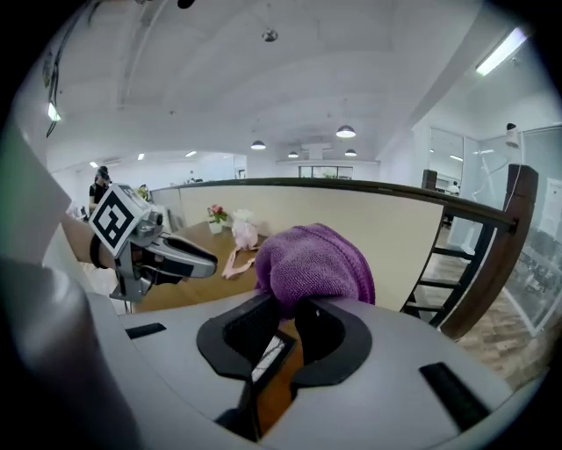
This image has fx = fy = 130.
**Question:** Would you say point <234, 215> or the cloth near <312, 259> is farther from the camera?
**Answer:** Point <234, 215>.

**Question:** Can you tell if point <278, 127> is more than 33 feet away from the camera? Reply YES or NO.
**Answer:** NO.

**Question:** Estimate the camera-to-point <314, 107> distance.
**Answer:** 10.2 feet.

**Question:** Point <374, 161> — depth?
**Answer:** 14.0 feet.

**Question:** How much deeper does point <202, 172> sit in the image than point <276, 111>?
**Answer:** 4.2 feet.

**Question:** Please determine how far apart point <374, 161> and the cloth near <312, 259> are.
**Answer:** 19.1 feet.

